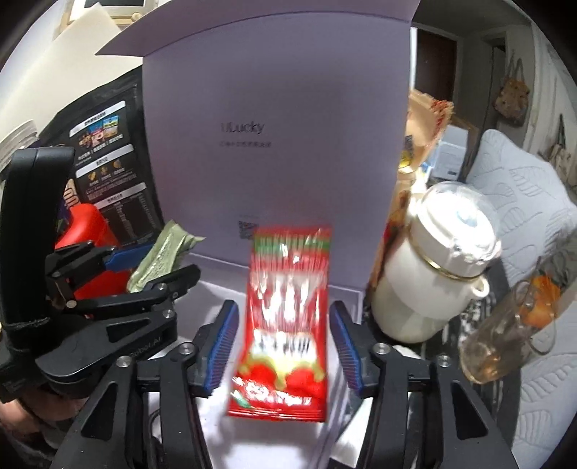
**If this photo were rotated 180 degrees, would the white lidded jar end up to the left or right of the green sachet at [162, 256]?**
Left

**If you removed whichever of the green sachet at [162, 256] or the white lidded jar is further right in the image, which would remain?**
The green sachet

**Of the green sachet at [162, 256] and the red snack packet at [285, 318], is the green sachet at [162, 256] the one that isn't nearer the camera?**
Yes

